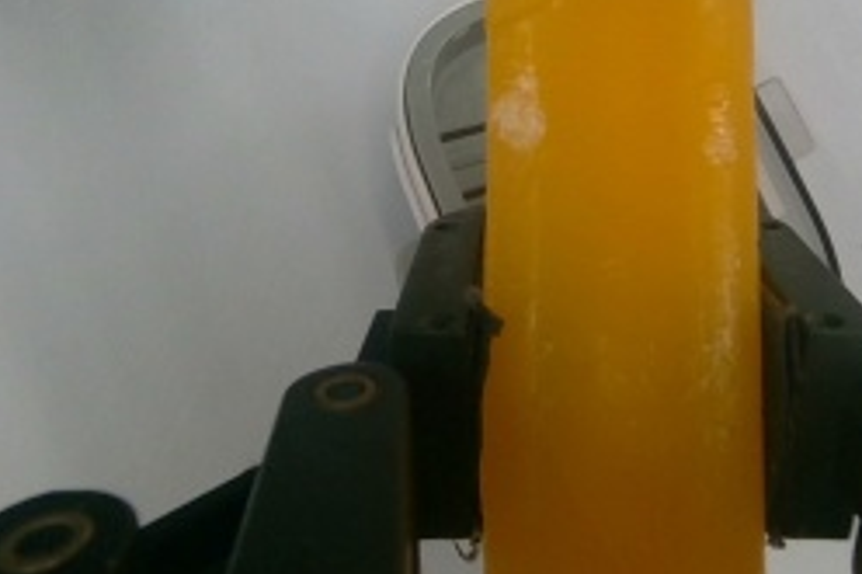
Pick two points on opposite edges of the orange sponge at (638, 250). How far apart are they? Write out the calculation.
True size: about 3.0 cm
Edges: (484, 250), (759, 250)
Size in the image = 759 - 484 = 275 px
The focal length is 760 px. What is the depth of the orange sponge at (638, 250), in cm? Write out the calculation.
Distance = focal length * true size / size in the image = 760 * 3.0 / 275 = 8.3 cm
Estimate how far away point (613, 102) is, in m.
0.08
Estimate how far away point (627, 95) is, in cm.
8.3
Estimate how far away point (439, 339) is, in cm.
7.5
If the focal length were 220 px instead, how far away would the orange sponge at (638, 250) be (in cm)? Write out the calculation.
Distance = focal length * true size / size in the image = 220 * 3.0 / 275 = 2.4 cm
